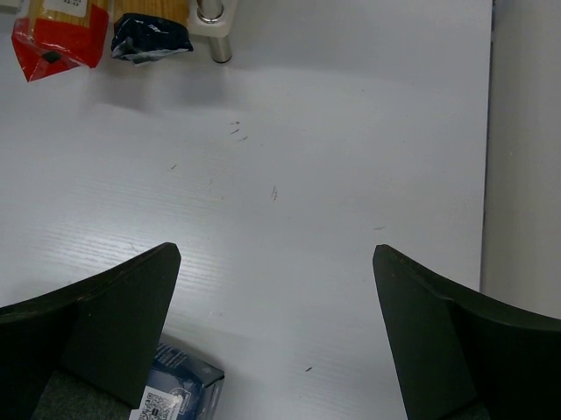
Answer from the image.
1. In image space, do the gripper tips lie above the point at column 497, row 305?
yes
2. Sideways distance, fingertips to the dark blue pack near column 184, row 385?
7 cm to the left
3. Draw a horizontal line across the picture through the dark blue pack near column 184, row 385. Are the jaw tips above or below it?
above
